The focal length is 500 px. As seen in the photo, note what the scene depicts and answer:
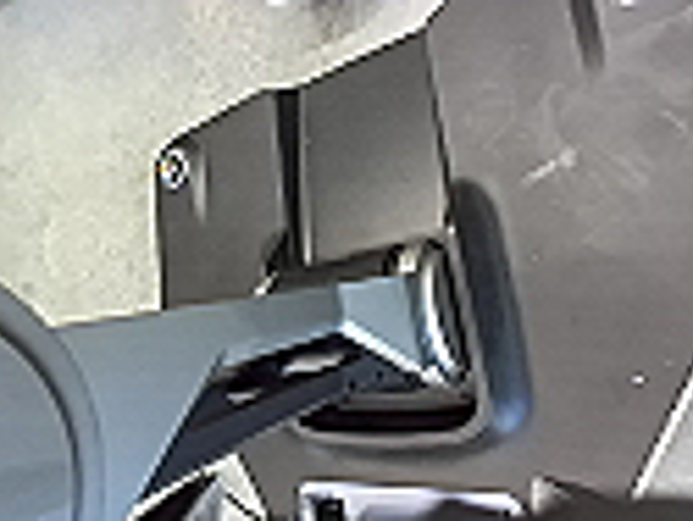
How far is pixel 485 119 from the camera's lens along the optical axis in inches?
18.07

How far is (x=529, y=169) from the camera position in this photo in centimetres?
43.5

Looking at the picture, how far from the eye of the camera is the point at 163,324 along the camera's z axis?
199 millimetres

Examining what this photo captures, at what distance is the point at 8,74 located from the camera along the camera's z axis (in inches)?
53.47

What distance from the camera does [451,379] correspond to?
39.8 centimetres

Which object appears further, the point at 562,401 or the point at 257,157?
the point at 257,157

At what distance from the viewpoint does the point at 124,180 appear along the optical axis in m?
1.127

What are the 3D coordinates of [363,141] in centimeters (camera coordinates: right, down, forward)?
(1.8, -13.6, 57.4)

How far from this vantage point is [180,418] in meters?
0.197

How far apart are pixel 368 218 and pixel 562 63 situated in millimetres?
230

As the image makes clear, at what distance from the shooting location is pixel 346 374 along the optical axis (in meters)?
0.325

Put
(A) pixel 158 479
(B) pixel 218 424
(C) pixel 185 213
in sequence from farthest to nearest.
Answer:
(C) pixel 185 213 > (B) pixel 218 424 > (A) pixel 158 479

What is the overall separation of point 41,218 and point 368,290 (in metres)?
1.282

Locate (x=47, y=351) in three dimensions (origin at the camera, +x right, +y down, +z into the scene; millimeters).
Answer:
(-88, 27, 141)

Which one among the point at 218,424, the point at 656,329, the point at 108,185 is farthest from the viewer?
the point at 108,185

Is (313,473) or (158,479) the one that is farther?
(313,473)

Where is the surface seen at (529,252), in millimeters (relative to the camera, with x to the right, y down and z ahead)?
(149, -7, 424)

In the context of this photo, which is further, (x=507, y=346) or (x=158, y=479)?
(x=507, y=346)

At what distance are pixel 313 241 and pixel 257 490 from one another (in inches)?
11.55

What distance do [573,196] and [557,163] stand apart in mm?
32

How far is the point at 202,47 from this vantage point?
3.263ft

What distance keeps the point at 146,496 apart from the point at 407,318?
229 mm

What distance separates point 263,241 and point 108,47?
874mm
